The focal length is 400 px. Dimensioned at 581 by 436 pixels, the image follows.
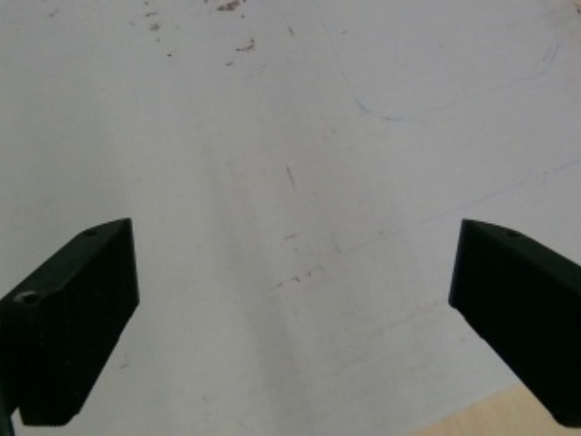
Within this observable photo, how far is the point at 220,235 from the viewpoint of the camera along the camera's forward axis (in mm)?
251

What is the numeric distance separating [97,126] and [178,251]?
98mm

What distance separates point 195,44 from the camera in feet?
0.874

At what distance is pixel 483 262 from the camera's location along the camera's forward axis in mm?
93

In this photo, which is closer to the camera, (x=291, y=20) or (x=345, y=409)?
(x=345, y=409)

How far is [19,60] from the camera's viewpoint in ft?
0.798

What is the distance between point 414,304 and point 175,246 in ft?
0.529

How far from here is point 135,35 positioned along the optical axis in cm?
26.0

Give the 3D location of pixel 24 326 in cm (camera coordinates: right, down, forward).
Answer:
(-4.3, 1.8, 6.0)

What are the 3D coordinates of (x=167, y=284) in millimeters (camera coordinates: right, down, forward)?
(-77, 41, 241)

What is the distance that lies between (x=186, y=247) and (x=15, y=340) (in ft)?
0.613

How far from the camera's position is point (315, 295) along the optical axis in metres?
0.257

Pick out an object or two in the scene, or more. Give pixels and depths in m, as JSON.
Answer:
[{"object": "bare white sheet", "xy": [236, 137], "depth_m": 0.263}]

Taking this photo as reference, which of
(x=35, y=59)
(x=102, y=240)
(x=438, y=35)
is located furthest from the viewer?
(x=438, y=35)

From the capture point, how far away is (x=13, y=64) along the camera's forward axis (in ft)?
0.795

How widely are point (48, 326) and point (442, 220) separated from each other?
0.262 metres

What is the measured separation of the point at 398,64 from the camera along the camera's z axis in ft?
0.960

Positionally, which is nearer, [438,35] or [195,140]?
[195,140]
